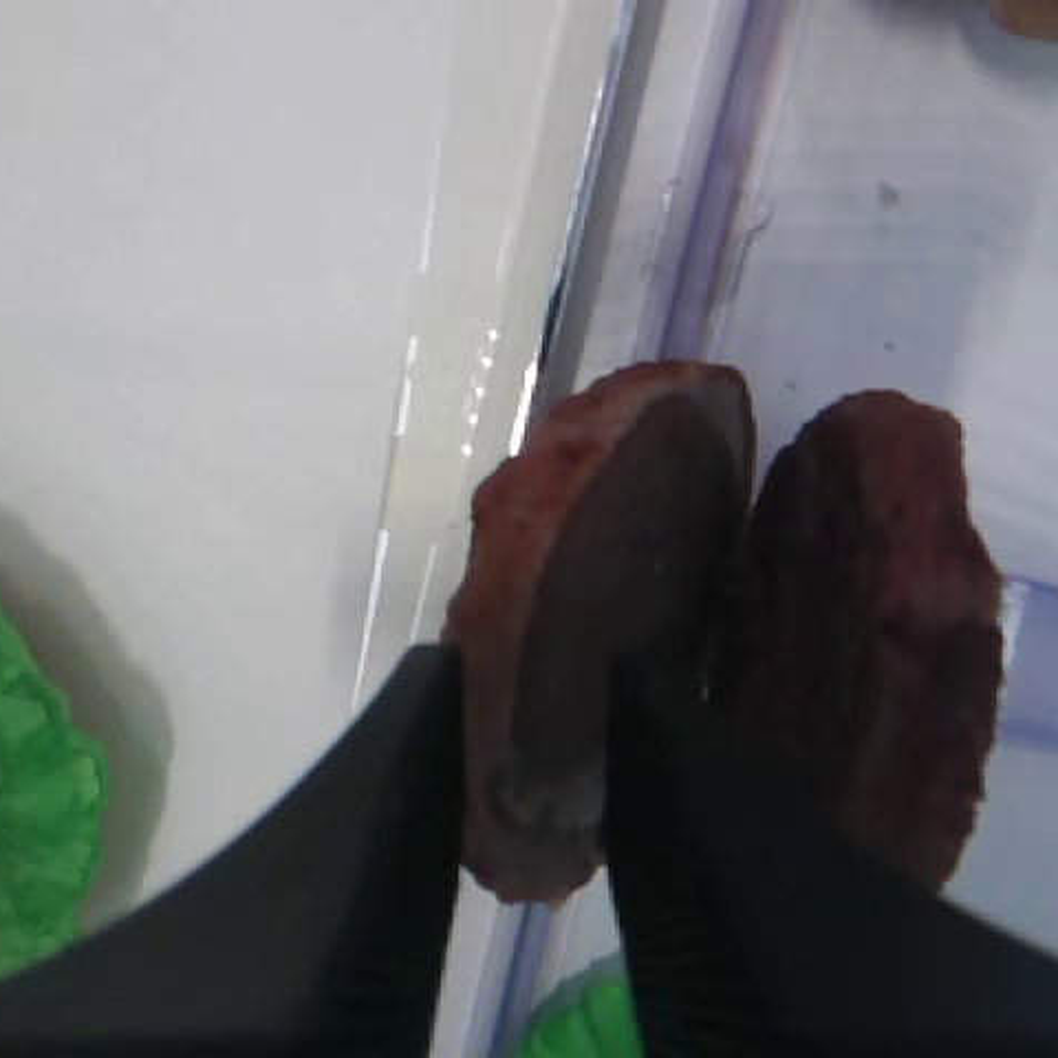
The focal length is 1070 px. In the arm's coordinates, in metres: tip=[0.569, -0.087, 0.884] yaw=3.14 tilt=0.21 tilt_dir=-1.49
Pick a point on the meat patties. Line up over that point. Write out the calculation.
Meat patties: pixel (602, 620)
Where the gripper would land: (534, 688)
Error right in the image ≈ 0.008 m
Error up in the image ≈ 0.005 m
Image right, in the arm's axes = (cos(yaw), sin(yaw)) = (cos(3.14), sin(3.14)) = (-1.000, 0.002)
Image up, in the arm's axes = (-sin(yaw), cos(yaw)) = (-0.002, -1.000)
Move = error right × image right + error up × image up = 0.008 × (-1.000, 0.002) + 0.005 × (-0.002, -1.000) = (-0.008, -0.005) m
New position = tip + move = (0.569, -0.087) + (-0.008, -0.005) = (0.561, -0.092) m
Length of the move = √((-0.008)² + (-0.005)²) = 0.009 m
Lined up already (within 0.02 m)? 0.009 < 0.02, so yes
